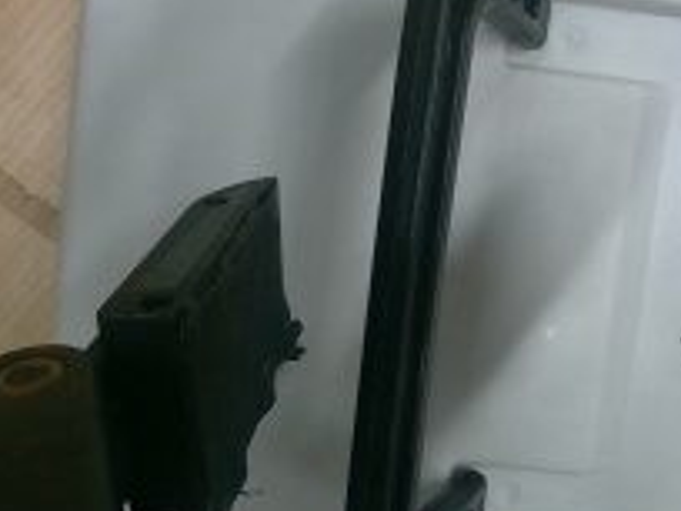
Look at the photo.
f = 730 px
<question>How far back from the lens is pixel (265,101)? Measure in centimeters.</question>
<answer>About 16.5 cm from the camera.</answer>
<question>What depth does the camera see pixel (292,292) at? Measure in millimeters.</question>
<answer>It's 168 mm away.</answer>
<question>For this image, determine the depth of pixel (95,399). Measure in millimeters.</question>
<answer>It's 70 mm away.</answer>
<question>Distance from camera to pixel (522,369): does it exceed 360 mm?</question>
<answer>Nope</answer>
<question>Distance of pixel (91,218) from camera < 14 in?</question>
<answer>Yep</answer>
